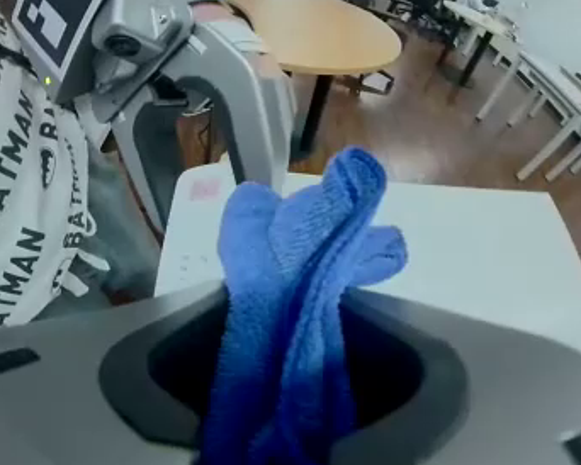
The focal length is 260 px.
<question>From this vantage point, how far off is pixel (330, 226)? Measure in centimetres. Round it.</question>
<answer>Looks like 9 cm.</answer>
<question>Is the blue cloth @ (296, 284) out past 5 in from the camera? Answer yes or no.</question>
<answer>no</answer>
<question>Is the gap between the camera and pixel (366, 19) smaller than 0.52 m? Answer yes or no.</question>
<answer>no</answer>
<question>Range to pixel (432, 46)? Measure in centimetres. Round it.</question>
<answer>The depth is 276 cm.</answer>
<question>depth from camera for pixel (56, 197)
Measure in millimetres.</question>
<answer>About 192 mm.</answer>
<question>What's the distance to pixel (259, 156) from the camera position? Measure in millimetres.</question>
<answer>118 mm, roughly.</answer>
